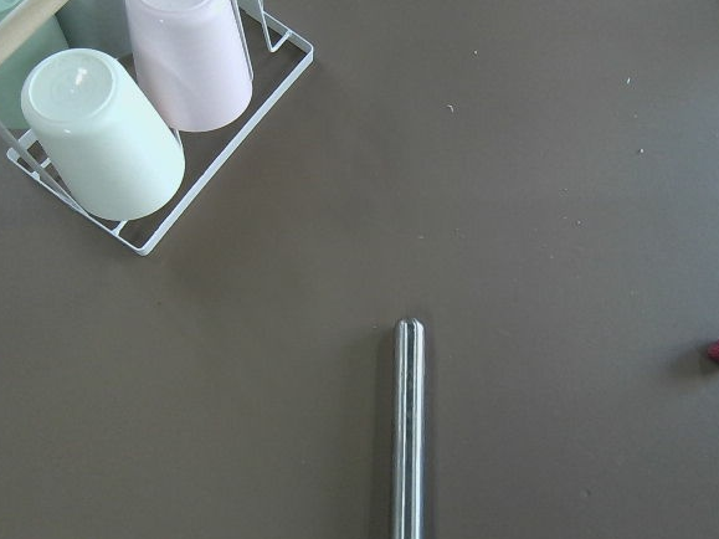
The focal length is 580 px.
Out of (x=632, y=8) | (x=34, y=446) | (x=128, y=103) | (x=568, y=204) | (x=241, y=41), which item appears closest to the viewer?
(x=128, y=103)

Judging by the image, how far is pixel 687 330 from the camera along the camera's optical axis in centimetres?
48.3

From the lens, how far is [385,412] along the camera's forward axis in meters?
0.439

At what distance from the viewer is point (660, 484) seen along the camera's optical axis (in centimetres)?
44.6

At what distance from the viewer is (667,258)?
499 millimetres

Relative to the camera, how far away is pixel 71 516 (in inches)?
15.65

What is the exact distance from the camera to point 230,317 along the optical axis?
0.446 m

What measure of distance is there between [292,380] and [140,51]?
0.246 m

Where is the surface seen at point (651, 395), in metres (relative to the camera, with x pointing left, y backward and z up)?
(-0.236, -0.465, -0.102)

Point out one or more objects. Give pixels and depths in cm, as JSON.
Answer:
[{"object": "cup rack", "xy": [147, 246], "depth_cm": 44.5}, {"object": "steel muddler", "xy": [406, 447], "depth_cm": 42.0}]

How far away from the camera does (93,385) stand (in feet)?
1.385

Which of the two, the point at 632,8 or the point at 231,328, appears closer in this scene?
the point at 231,328

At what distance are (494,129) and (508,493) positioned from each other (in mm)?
304

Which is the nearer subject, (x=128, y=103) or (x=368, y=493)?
(x=128, y=103)

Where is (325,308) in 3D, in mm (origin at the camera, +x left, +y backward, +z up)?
(26, -455, -31)

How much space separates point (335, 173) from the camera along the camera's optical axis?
0.487 m

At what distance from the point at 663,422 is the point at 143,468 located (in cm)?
40.2

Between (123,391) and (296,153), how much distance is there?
23.2 cm
